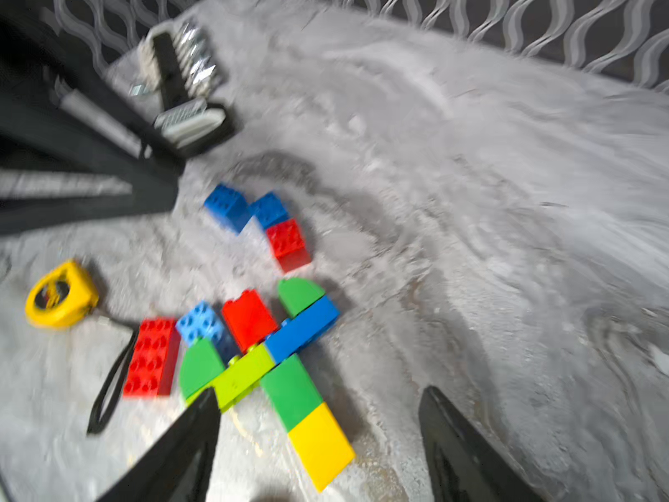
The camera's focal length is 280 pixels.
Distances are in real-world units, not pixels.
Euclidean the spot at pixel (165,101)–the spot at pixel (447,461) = 19.7 inches
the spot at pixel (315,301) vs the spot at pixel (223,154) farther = the spot at pixel (223,154)
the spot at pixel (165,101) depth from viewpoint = 15.8 inches
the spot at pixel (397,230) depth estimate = 12.0 inches
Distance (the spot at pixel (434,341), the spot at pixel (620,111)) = 14.0 inches
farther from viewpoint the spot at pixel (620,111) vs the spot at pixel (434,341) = the spot at pixel (620,111)
